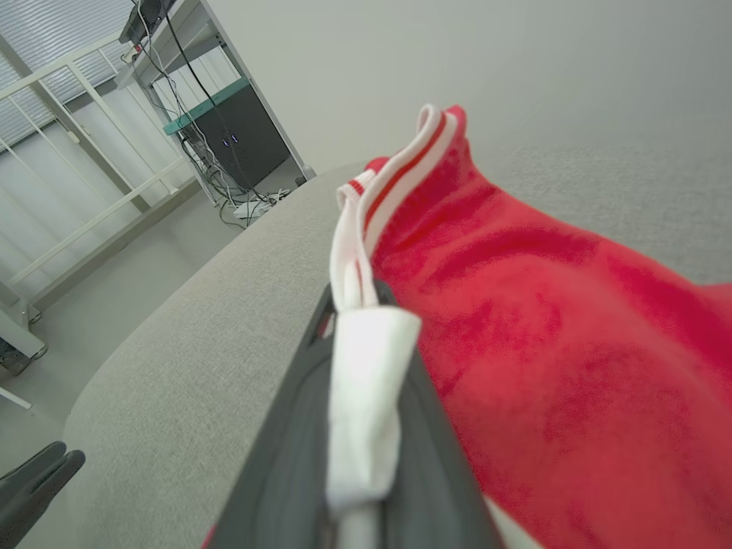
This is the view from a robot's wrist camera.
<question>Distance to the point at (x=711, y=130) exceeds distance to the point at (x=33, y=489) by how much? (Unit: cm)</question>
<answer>Roughly 5.7 centimetres</answer>
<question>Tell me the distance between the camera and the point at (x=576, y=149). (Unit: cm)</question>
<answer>Roughly 32.9 centimetres</answer>
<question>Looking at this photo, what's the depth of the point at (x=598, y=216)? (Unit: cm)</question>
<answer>Roughly 23.8 centimetres</answer>
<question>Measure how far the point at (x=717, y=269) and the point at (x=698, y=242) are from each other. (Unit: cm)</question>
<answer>Roughly 2.4 centimetres</answer>
